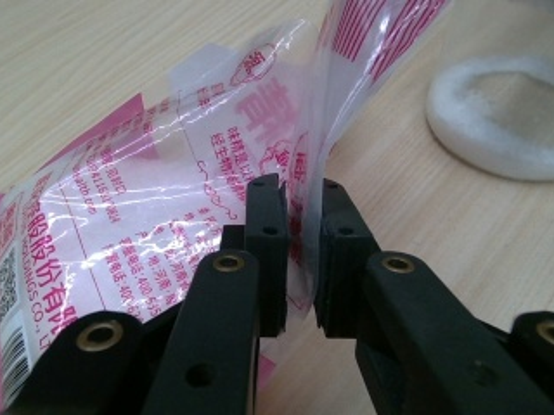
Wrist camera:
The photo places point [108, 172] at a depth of thirteen centimetres.
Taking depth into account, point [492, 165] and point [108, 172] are sixteen centimetres apart.
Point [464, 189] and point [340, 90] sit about ten centimetres from each other.
